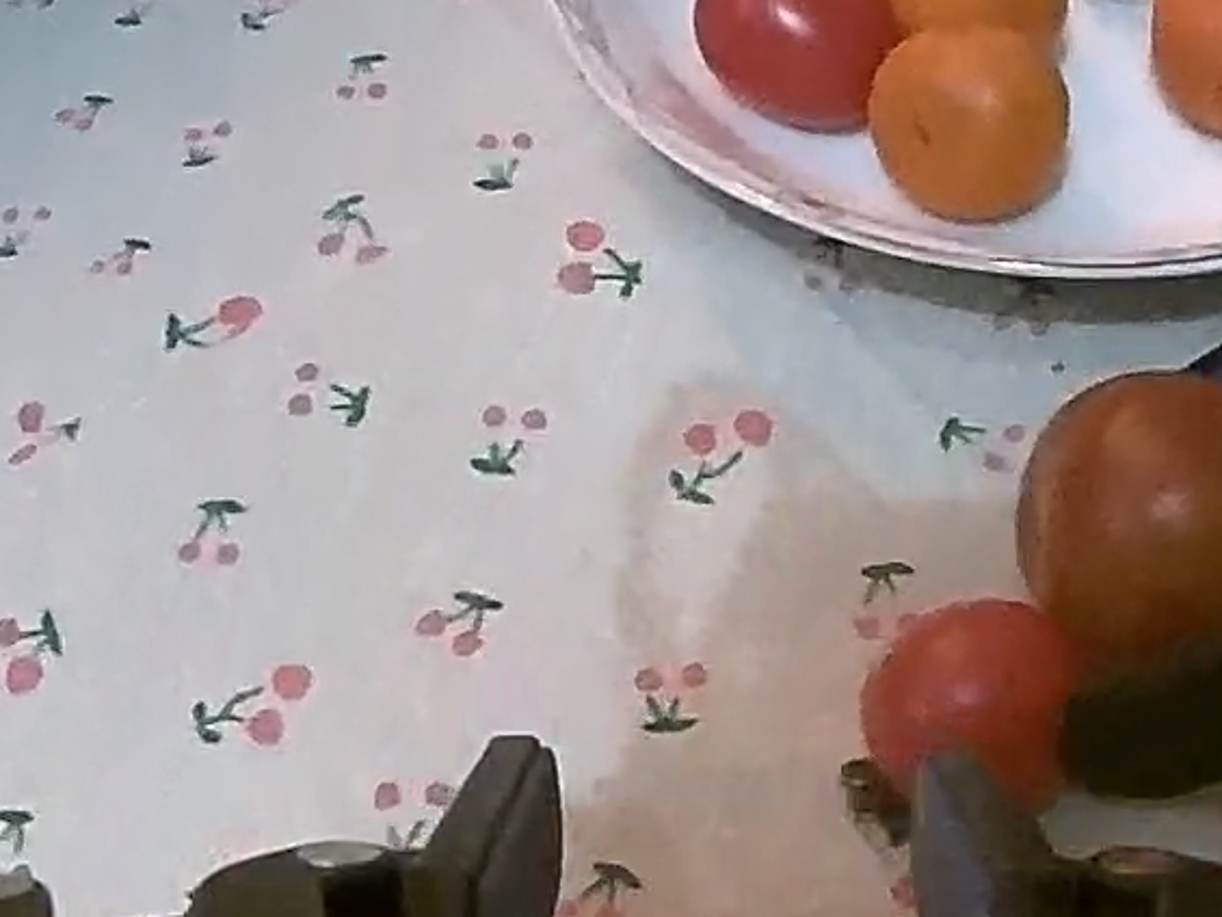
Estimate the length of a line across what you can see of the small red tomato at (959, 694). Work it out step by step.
True size: about 2.6 cm
Opposite edges: (864, 687), (1069, 702)
Size in the image = sqrt((1069 - 864)^2 + (702 - 687)^2) = 206 px
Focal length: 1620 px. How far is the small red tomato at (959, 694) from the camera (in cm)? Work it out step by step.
Depth = focal length * true size / size in the image = 1620 * 2.6 / 206 = 20.4 cm
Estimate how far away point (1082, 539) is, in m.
0.20
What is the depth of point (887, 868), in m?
0.20
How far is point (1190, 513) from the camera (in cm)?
18.9
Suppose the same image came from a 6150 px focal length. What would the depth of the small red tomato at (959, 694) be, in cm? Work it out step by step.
Depth = focal length * true size / size in the image = 6150 * 2.6 / 206 = 77.6 cm
